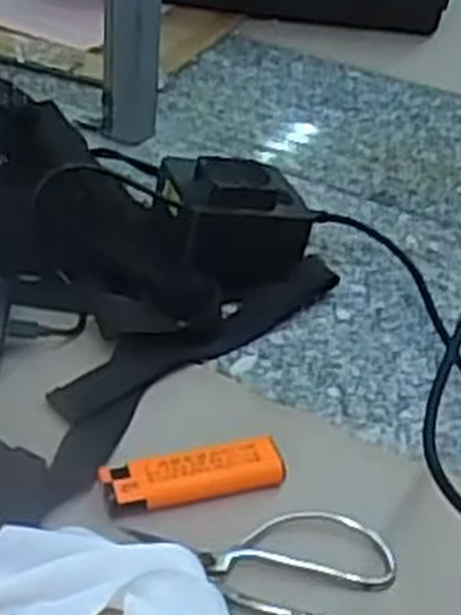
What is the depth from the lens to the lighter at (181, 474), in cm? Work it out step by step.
Opposite edges: (104, 495), (283, 459)
Actual span across the view ≈ 8.1 cm
Apparent span = √((283 - 104)² + (495 - 459)²) = 183 px
Focal length ≈ 1000 px
Depth = focal length · actual span / apparent span = 1000 · 8.1 / 183 = 44.3 cm
